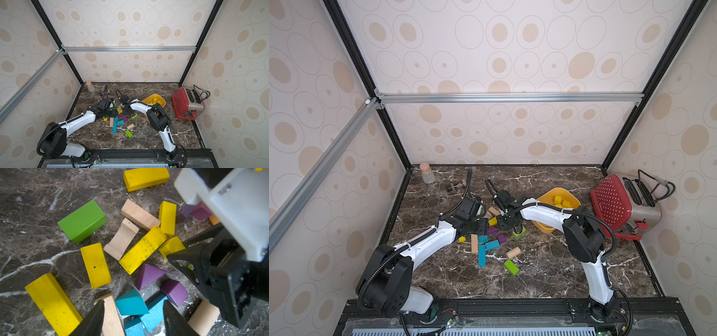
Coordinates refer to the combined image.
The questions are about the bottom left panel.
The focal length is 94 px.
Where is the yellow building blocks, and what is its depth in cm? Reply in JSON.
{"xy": [95, 265], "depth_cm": 13.6}
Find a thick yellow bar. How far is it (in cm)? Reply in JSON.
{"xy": [53, 303], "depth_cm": 13.3}
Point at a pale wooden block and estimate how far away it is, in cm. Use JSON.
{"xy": [139, 214], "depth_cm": 17.3}
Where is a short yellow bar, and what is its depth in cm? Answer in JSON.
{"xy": [167, 218], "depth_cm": 18.5}
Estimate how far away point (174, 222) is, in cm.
18.7
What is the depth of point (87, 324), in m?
0.065
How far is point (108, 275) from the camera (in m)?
0.139
